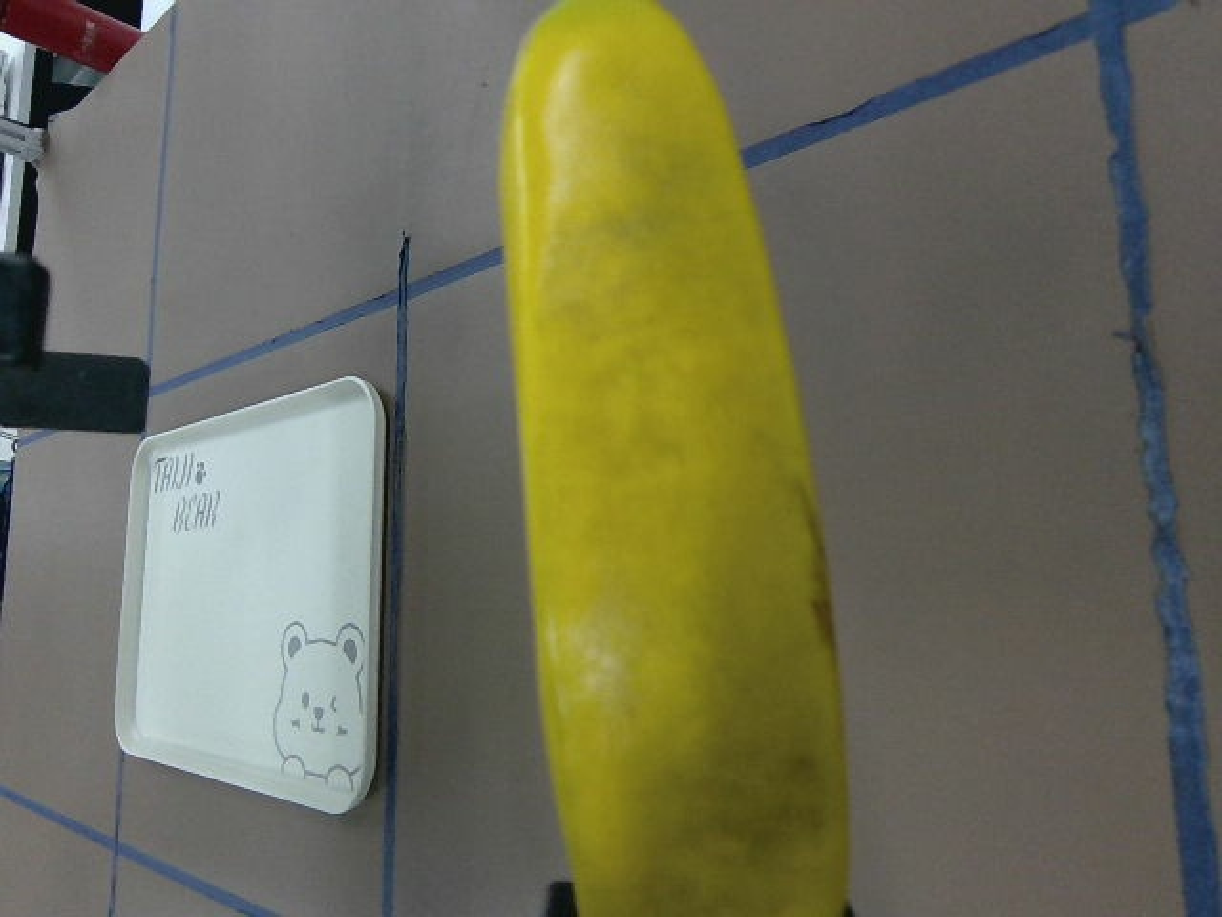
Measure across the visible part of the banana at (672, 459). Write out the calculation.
Actual size ≈ 4.1 cm
Edge pixels: (524, 472), (807, 449)
Size in the image = √((807 − 524)² + (472 − 449)²) = 284 px
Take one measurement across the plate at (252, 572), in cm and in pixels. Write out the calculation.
Actual size ≈ 27.0 cm
Edge pixels: (244, 785), (254, 405)
Size in the image = √((254 − 244)² + (785 − 405)²) = 380 px
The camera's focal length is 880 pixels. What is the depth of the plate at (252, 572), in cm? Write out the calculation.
Depth = focal length × actual size ÷ size in the image = 880 × 27.0 ÷ 380 = 62.5 cm
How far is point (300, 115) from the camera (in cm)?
67.1
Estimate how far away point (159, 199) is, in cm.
84.8
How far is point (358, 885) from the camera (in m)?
0.52
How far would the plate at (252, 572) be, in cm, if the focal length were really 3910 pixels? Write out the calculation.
Depth = focal length × actual size ÷ size in the image = 3910 × 27.0 ÷ 380 = 277.8 cm
